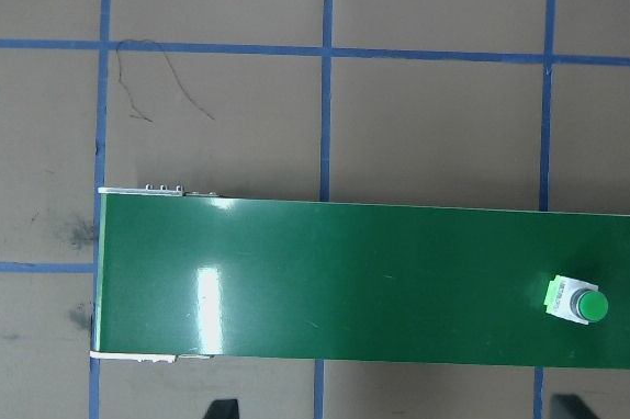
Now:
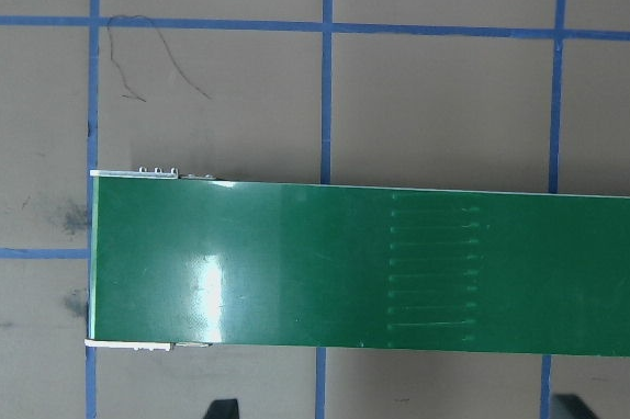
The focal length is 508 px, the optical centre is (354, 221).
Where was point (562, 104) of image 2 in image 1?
[551, 125]
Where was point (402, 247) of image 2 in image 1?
[398, 262]
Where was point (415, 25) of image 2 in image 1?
[410, 50]
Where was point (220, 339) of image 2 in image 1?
[221, 351]
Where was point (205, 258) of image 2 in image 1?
[208, 272]
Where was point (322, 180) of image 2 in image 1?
[321, 197]
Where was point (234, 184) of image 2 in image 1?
[237, 201]
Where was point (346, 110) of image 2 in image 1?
[344, 130]
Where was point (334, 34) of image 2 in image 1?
[333, 58]
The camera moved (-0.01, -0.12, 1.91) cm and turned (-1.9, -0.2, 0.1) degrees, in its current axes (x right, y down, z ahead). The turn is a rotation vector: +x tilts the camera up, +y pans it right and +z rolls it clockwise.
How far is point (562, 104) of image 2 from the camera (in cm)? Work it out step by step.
Match in image 1: (551, 125)
Lens distortion: small
With the camera's turn undone = (551, 125) rotated by (1.9, 0.2, -0.1) degrees = (554, 107)
Parallax in x = 554 − 562 = -8 px, too small to triangulate
Depth by eye ≈ 53.4 cm
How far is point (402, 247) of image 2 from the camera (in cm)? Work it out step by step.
Match in image 1: (398, 262)
Lens distortion: small
With the camera's turn undone = (398, 262) rotated by (1.9, 0.2, -0.1) degrees = (400, 245)
Parallax in x = 400 − 402 = -2 px, too small to triangulate
Depth by eye ≈ 46.4 cm
